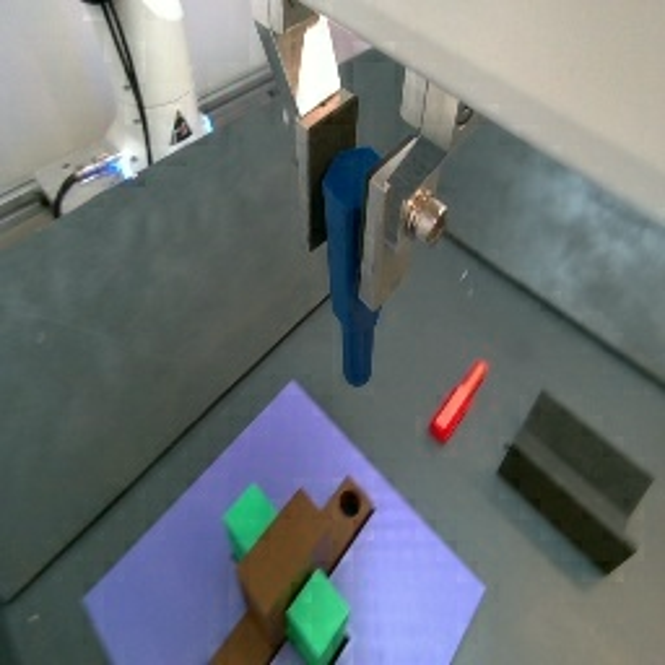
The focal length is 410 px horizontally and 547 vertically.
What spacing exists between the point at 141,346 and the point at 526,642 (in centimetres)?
42.9

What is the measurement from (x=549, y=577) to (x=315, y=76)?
1.379 ft

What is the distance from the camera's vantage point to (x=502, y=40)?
0.205 feet

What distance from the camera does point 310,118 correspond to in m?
0.13

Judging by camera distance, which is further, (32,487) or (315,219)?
(32,487)

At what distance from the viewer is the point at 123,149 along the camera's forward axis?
0.59 meters

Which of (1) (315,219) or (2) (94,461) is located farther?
(2) (94,461)

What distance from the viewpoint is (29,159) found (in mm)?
729

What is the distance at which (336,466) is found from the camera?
38.5 cm

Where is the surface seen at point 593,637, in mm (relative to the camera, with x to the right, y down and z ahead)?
(244, 206, 366)

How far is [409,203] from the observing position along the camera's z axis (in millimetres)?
109

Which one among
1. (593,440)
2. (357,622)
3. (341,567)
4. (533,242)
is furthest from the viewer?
(533,242)

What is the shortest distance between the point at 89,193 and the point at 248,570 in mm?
542

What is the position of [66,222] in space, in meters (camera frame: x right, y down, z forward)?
(-0.252, -0.083, 0.392)

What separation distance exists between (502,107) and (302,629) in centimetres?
26.6

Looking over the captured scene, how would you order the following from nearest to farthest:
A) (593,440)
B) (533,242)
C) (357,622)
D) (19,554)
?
(357,622), (19,554), (593,440), (533,242)

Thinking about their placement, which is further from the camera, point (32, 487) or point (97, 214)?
point (97, 214)

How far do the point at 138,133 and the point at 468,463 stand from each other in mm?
540

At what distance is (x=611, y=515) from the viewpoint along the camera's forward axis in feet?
1.37

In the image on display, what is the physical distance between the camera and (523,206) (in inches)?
23.63

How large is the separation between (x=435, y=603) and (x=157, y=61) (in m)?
0.55

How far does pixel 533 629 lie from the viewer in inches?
14.48

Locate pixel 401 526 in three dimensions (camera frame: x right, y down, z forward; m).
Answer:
(0.068, 0.126, 0.358)
